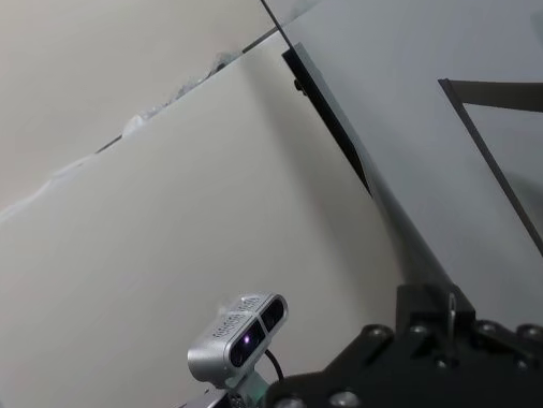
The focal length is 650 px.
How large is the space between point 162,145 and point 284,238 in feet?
0.809

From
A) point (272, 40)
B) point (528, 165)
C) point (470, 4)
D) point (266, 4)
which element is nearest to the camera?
point (470, 4)

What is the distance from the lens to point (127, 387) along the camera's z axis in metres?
1.068

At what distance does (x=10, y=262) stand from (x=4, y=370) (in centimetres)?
17.9

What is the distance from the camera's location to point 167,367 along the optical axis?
41.88 inches

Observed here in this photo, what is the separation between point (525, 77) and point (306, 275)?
782 mm

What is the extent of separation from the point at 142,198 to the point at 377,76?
601 mm

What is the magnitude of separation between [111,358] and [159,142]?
0.361m

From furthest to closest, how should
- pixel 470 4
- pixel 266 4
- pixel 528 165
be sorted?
pixel 266 4, pixel 528 165, pixel 470 4

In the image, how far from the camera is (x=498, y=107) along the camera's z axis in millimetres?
335

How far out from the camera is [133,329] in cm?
106.0

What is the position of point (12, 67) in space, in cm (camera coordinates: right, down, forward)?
(-45.7, -24.1, 114.7)

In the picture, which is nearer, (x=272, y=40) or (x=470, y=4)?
(x=470, y=4)

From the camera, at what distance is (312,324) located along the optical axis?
1.054m

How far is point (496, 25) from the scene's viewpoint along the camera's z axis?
0.281 m

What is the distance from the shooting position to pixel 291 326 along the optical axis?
105.5 centimetres

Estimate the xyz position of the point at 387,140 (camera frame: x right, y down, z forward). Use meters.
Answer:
(0.115, -0.063, 0.643)

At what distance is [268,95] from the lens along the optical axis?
1023mm

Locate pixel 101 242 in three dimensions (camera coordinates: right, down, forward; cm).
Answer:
(-27.5, 6.2, 105.1)

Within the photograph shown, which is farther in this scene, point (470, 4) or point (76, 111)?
point (76, 111)

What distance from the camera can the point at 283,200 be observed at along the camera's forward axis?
1037 millimetres

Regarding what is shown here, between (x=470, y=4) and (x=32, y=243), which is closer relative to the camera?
(x=470, y=4)

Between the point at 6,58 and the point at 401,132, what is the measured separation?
0.841m
